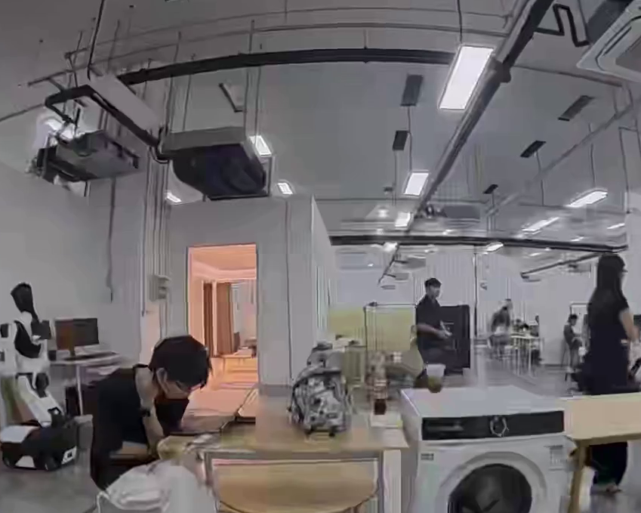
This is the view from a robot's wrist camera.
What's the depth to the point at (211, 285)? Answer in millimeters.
Roughly 7048 millimeters.

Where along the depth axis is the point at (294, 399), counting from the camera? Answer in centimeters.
Maybe 175.6 centimeters.

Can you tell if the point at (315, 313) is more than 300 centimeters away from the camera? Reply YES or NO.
YES

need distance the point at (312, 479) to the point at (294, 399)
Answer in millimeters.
They're about 432 millimeters apart.

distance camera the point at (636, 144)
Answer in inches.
Roughly 229.2 inches.

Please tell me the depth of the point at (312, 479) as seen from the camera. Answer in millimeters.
I'd say 1810 millimeters.

